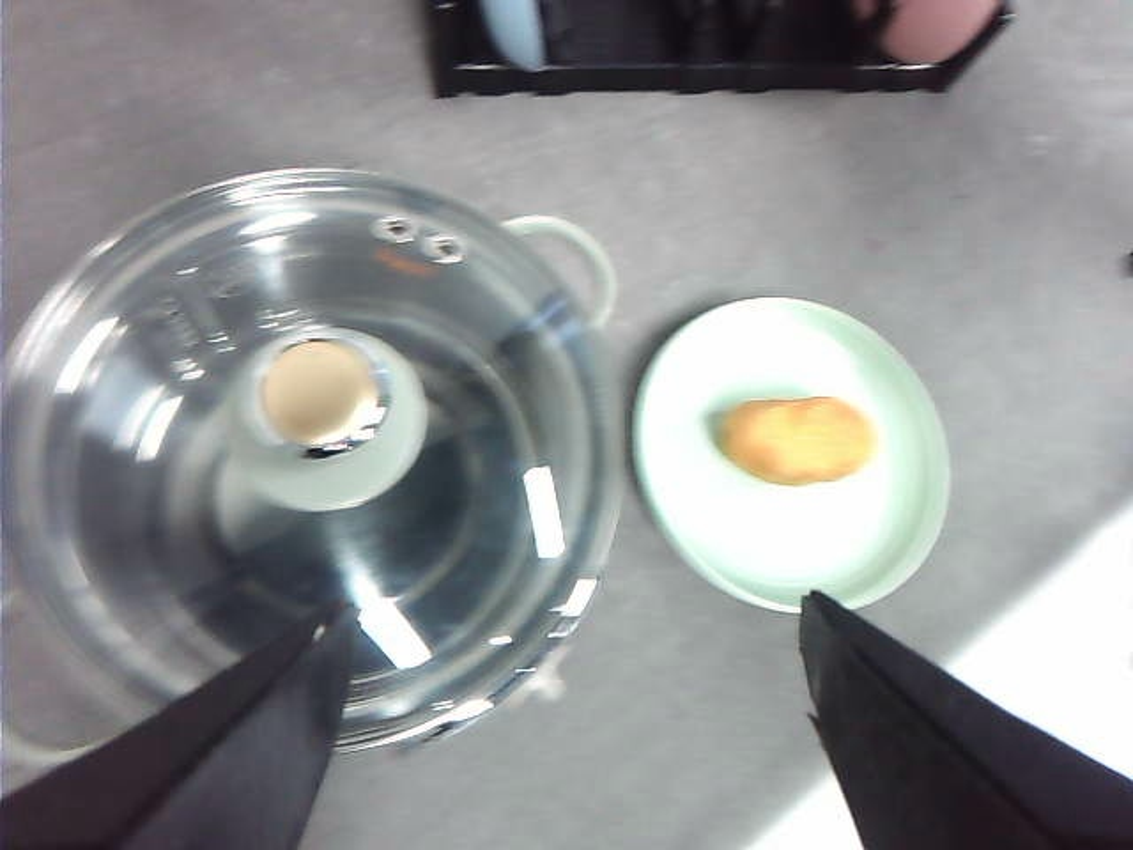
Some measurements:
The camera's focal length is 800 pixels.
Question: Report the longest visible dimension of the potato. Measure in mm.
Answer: 90

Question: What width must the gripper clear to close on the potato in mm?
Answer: 50

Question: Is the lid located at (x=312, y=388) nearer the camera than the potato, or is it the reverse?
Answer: lid

